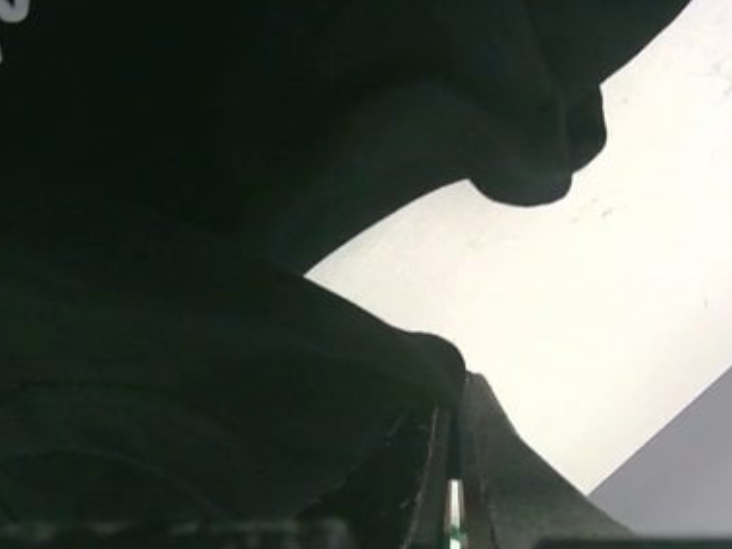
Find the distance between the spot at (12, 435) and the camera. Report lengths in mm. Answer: Somewhere near 202 mm.
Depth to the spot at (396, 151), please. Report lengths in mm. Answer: About 213 mm.
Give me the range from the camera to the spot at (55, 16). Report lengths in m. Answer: The depth is 0.164 m.
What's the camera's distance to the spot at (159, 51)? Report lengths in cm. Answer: Maybe 17.6 cm.
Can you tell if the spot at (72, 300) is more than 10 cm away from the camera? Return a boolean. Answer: true
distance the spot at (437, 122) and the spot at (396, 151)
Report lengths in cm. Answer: Estimated: 1.5 cm.
